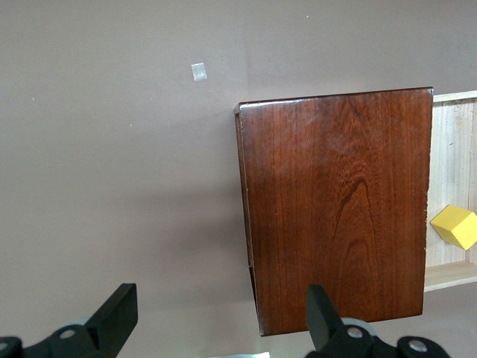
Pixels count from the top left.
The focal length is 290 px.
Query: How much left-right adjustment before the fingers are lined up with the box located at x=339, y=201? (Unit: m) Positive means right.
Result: 0.146
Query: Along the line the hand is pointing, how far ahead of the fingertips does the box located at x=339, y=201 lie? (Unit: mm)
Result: 235
